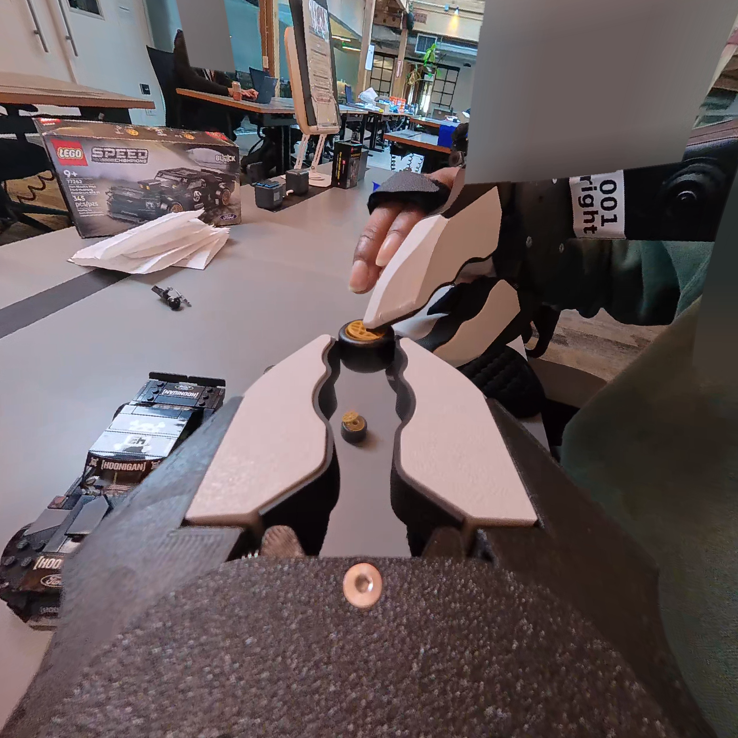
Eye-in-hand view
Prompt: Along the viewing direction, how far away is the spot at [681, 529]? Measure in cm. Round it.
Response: 17

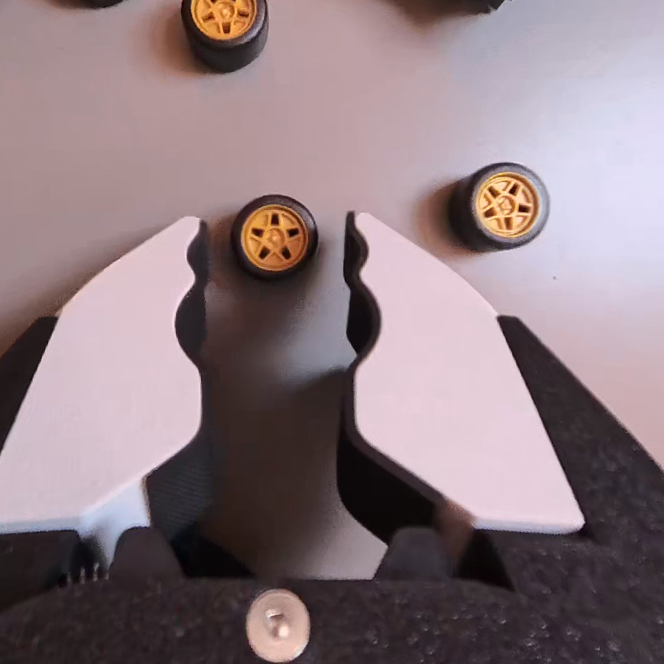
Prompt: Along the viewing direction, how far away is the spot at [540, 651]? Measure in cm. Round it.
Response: 5

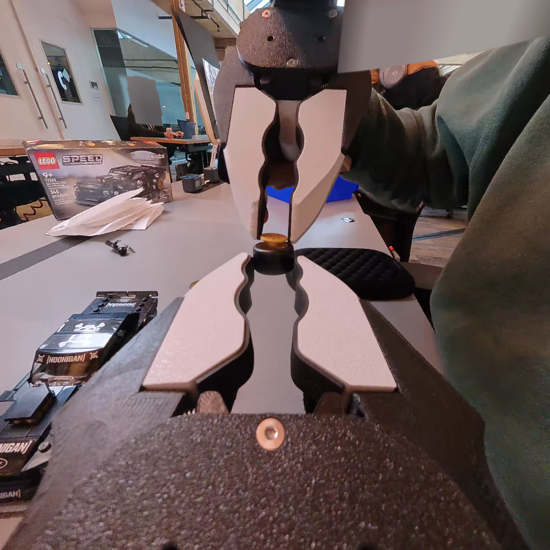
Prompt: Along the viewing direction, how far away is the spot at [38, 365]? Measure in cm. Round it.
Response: 17

